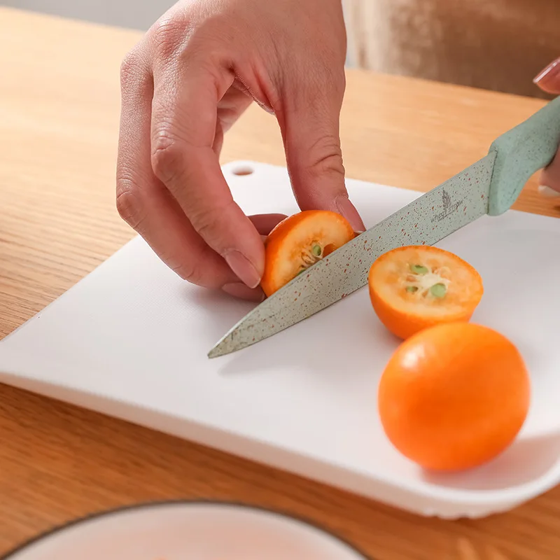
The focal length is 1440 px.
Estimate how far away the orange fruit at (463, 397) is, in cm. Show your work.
Opposite edges: (378, 396), (530, 396)
Real span ≈ 3.7 cm
Apparent span = 530 - 378 = 152 px
Depth = focal length · real span / apparent span = 1440 · 3.7 / 152 = 35.1 cm
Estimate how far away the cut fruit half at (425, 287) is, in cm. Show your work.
Opposite edges: (368, 290), (483, 290)
Real span ≈ 3.3 cm
Apparent span = 483 - 368 = 115 px
Depth = focal length · real span / apparent span = 1440 · 3.3 / 115 = 41.3 cm
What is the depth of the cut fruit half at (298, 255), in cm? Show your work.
Opposite edges: (260, 284), (349, 223)
Real span ≈ 3.1 cm
Apparent span = √((349 - 260)² + (284 - 223)²) = 108 px
Depth = focal length · real span / apparent span = 1440 · 3.1 / 108 = 41.3 cm
